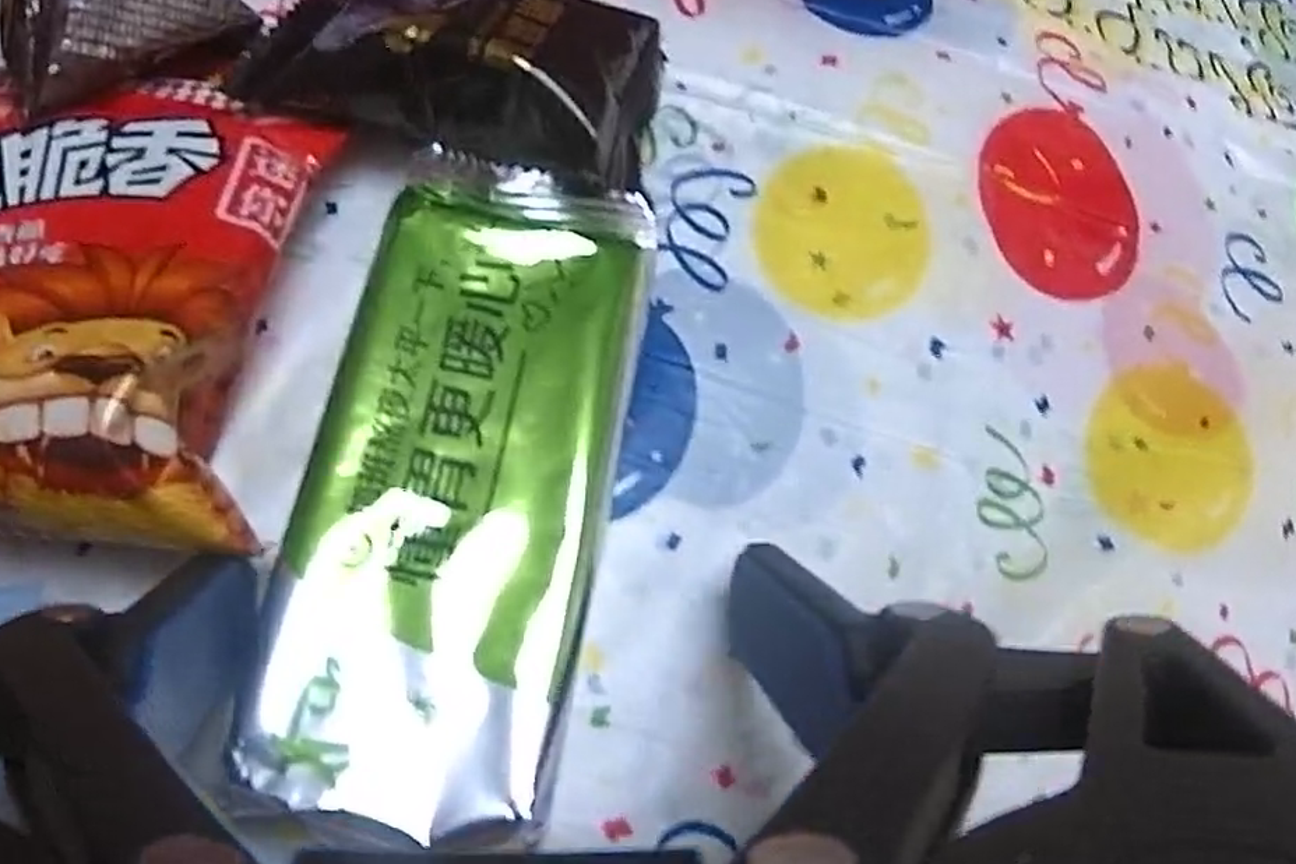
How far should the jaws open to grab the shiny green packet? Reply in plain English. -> The true width of the shiny green packet is 45 millimetres.
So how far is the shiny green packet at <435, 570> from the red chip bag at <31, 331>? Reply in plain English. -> A string stretched from the shiny green packet at <435, 570> to the red chip bag at <31, 331> would measure 72 millimetres.
